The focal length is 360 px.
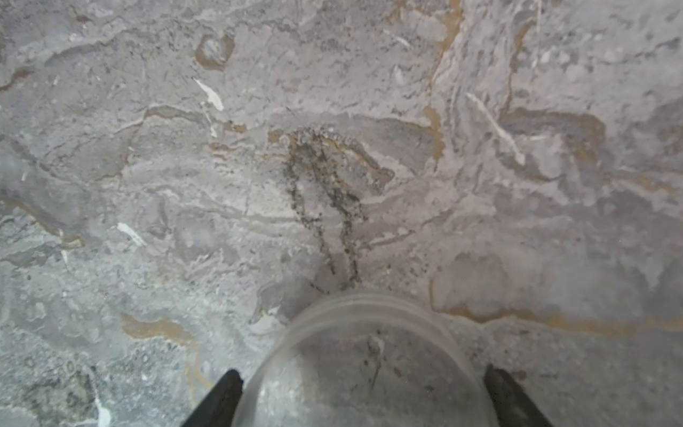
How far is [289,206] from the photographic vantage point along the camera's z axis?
0.12 metres

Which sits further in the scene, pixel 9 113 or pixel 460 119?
pixel 9 113

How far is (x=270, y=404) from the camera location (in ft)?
0.40

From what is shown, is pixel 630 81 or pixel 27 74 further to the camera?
pixel 27 74

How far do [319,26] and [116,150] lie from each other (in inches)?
3.37

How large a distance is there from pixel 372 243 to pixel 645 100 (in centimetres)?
8.0

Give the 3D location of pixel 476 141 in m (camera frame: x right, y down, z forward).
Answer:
(0.038, -0.019, 0.097)

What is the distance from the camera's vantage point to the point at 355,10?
0.341ft

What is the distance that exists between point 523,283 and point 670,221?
3.8cm

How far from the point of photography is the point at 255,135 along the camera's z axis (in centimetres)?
11.8

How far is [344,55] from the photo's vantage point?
10.6 cm

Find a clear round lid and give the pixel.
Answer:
[364,414]

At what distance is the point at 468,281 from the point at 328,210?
0.150ft

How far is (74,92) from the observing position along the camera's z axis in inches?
5.47

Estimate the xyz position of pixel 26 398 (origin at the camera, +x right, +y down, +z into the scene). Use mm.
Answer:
(-125, 69, 159)

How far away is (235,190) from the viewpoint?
12.2cm

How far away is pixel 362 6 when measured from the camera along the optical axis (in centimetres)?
10.3
